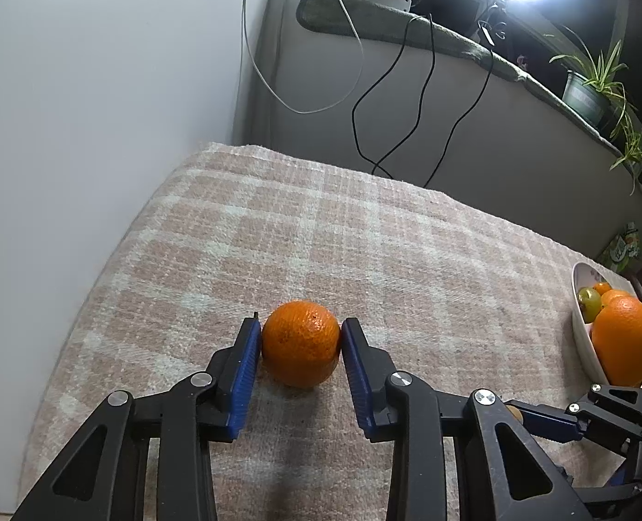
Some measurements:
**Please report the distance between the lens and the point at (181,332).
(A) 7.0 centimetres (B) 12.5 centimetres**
(B) 12.5 centimetres

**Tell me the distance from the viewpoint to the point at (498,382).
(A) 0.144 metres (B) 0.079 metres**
(A) 0.144 metres

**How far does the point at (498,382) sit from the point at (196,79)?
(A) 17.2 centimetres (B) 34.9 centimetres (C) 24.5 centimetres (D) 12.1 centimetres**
(B) 34.9 centimetres

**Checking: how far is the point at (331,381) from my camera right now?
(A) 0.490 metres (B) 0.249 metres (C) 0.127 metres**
(C) 0.127 metres

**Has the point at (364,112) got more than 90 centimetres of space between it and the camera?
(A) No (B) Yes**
(A) No

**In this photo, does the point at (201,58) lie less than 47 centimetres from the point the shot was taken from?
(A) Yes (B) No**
(A) Yes

